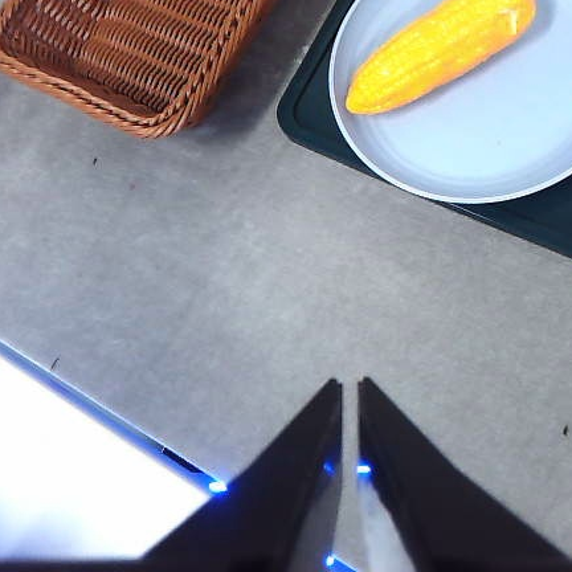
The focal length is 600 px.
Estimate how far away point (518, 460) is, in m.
0.347
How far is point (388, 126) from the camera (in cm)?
41.6
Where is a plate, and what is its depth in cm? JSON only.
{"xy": [509, 129], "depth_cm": 39.8}
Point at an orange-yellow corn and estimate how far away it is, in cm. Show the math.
Location: (485, 16)
Edges: (421, 18), (459, 75)
Size in pixels = sqrt((459 - 421)^2 + (75 - 18)^2) = 69 px
True size: about 4.4 cm
Depth = focal length * true size / size in pixels = 600 * 4.4 / 69 = 38.3 cm
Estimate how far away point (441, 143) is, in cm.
40.6
